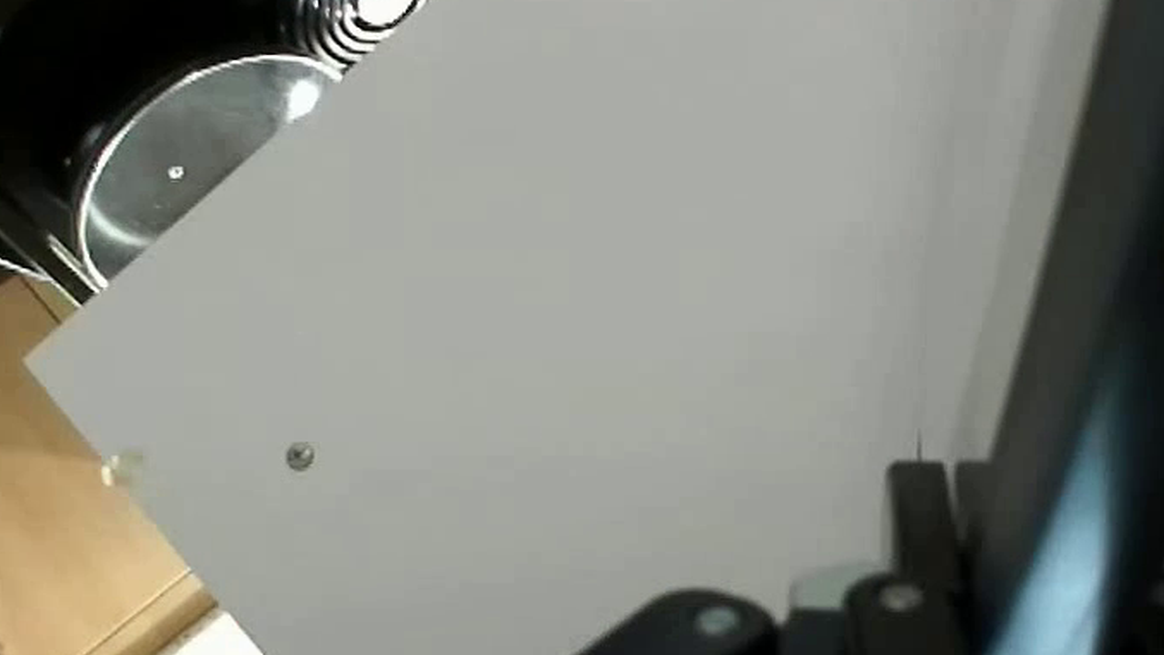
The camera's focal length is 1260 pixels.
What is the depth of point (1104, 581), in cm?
11.3
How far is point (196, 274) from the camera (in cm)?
39.6
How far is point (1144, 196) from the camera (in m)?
0.087
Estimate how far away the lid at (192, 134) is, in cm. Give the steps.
Actual size ≈ 21.5 cm
Edge pixels: (75, 233), (286, 56)
Size in the image = √((286 - 75)² + (233 - 56)²) = 275 px
Distance = focal length · actual size / size in the image = 1260 · 21.5 / 275 = 98.5 cm
